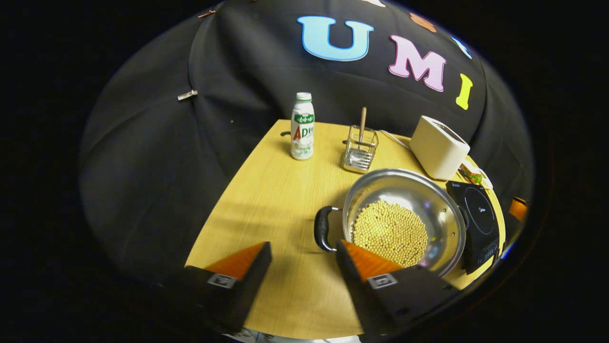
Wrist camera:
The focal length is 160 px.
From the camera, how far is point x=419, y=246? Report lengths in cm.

21.8 cm.

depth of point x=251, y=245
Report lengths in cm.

23.0 cm.

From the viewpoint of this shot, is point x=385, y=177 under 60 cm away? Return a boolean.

True

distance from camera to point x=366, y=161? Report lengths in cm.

37.3 cm.

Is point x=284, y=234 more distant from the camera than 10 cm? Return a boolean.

True

